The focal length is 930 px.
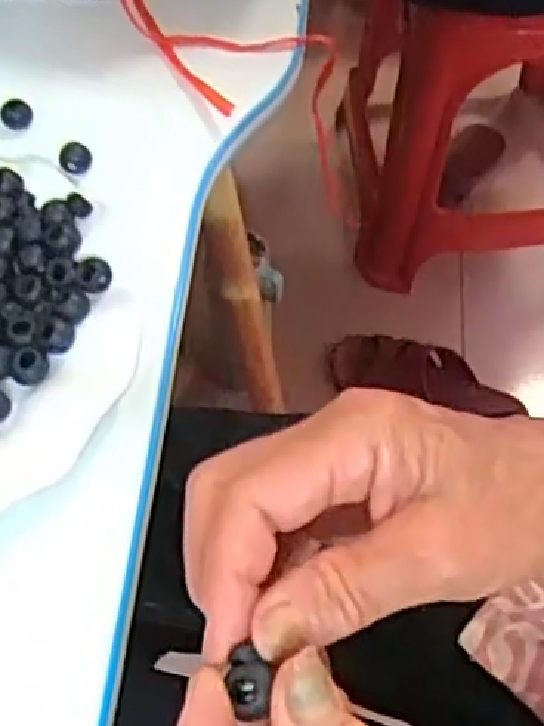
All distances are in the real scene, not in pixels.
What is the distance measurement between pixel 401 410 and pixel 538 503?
0.160 ft

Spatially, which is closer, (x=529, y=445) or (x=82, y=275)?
(x=529, y=445)

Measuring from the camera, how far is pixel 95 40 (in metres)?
0.499

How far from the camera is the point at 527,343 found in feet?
4.190

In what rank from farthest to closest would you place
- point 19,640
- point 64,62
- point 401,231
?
1. point 401,231
2. point 64,62
3. point 19,640

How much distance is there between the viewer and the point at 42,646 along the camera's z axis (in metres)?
0.359

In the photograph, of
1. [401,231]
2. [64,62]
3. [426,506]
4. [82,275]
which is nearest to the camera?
[426,506]

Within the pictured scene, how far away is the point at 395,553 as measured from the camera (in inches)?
10.65

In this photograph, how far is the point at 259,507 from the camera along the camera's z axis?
0.906 ft

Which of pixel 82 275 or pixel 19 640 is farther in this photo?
pixel 82 275

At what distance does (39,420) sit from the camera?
1.276 feet

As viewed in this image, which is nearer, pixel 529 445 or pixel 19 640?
pixel 529 445

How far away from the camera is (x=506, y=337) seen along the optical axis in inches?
49.33

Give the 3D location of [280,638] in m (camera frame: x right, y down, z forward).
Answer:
(0.003, 0.077, 0.273)

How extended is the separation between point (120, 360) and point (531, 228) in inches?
31.15

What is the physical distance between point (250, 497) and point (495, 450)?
0.245 ft

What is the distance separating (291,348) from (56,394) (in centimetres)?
82.8

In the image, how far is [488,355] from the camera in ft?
4.172

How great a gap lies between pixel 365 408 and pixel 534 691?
211 millimetres

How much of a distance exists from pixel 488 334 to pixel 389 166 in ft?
0.936

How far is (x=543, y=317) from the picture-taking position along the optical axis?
4.101 ft

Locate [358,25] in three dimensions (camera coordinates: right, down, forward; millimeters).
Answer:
(110, -429, 1136)

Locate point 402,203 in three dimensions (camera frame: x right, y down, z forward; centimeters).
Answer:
(16.3, -19.9, 113.0)
